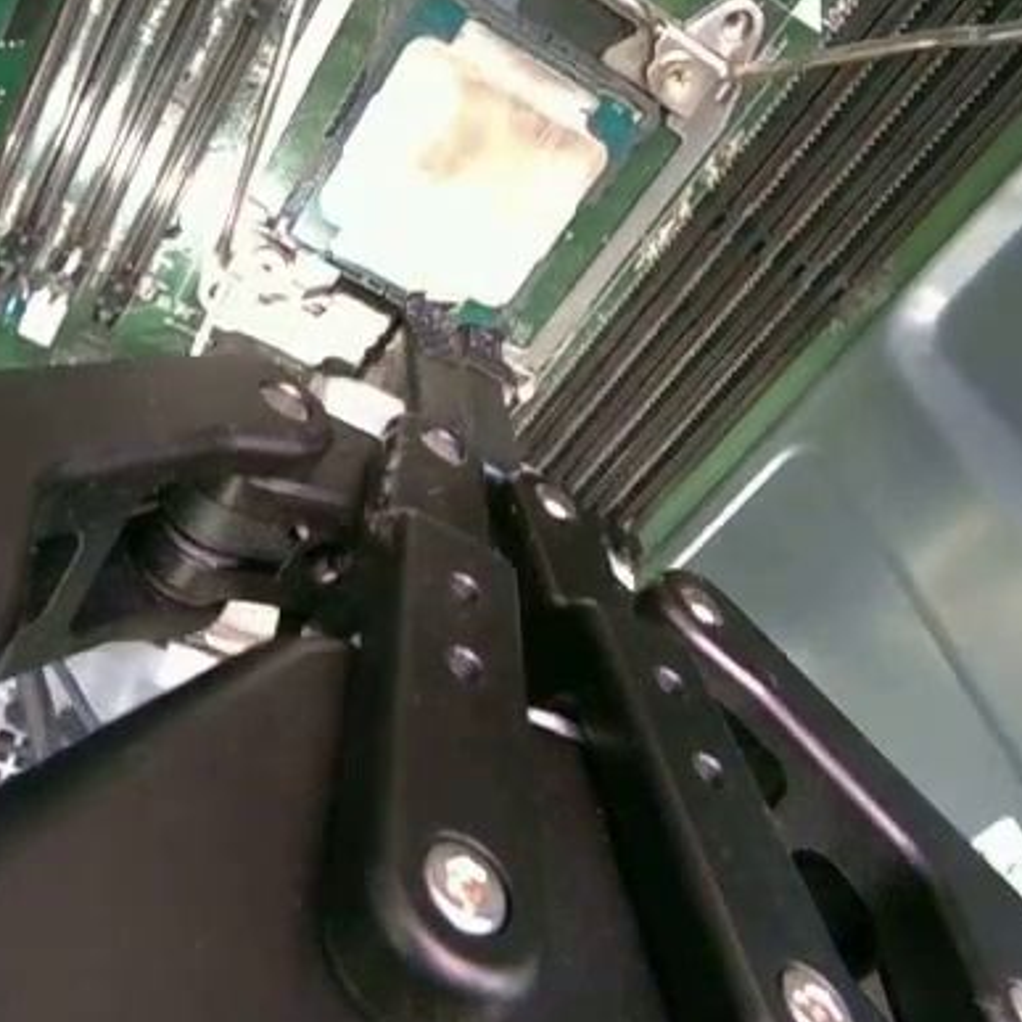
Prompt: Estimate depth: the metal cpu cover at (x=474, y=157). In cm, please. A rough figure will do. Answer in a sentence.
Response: The estimated depth of the metal cpu cover at (x=474, y=157) from the camera is 19 cm.

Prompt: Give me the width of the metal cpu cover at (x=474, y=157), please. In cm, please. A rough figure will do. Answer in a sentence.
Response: For the metal cpu cover at (x=474, y=157), the width is 4 cm.

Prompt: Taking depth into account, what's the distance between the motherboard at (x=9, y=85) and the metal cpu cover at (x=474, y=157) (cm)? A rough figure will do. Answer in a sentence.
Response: The Euclidean distance from the motherboard at (x=9, y=85) to the metal cpu cover at (x=474, y=157) measures 8 cm.

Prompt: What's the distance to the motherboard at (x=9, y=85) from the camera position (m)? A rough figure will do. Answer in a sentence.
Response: The distance from the camera to the motherboard at (x=9, y=85) is 0.18 m.

